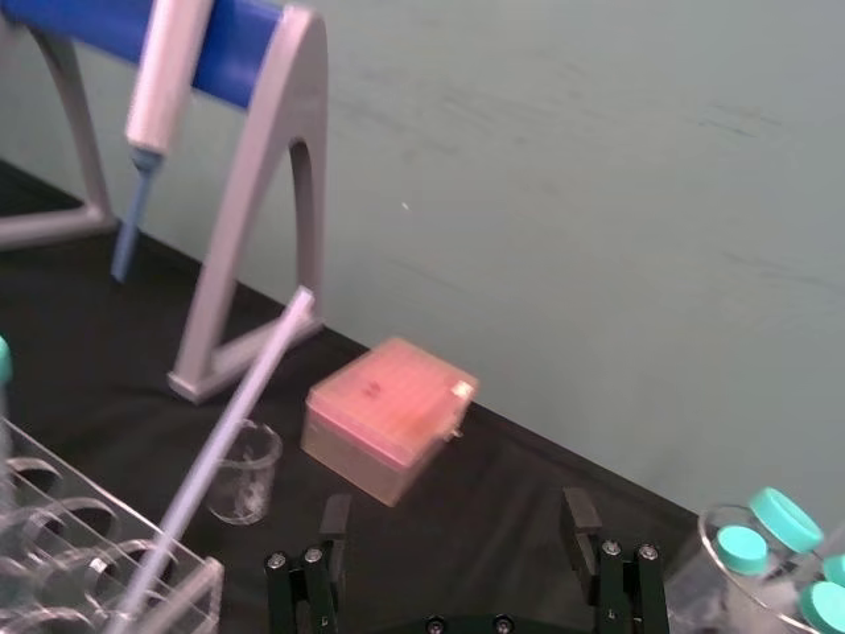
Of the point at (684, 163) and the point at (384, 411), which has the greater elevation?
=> the point at (684, 163)
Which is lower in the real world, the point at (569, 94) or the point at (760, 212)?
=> the point at (760, 212)
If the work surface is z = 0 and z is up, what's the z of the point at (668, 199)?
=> 0.188 m
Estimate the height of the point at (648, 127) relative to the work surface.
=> 0.254 m
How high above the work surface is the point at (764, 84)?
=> 0.327 m
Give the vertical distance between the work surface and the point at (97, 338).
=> 0.000 m
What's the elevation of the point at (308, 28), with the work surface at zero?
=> 0.259 m
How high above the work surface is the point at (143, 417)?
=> 0.000 m
